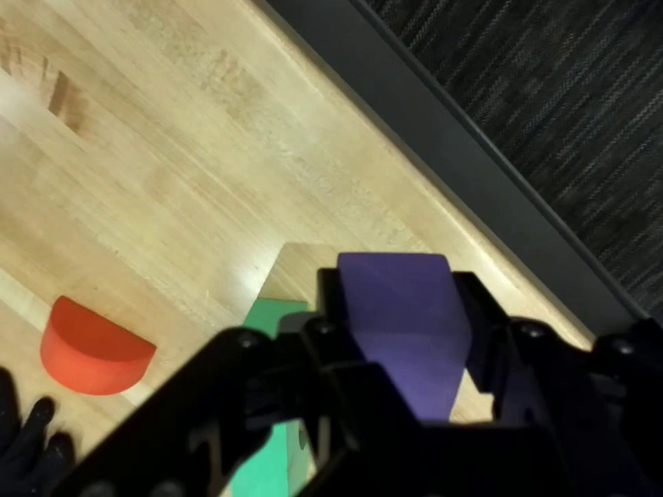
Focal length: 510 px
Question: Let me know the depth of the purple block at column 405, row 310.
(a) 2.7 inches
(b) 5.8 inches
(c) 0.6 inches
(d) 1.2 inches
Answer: b

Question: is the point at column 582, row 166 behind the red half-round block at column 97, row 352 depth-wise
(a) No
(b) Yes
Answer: b

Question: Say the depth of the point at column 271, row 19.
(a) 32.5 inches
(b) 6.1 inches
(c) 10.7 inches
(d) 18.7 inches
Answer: c

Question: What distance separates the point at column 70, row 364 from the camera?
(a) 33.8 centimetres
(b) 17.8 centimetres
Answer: a

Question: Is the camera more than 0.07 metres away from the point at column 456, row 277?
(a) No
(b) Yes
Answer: b

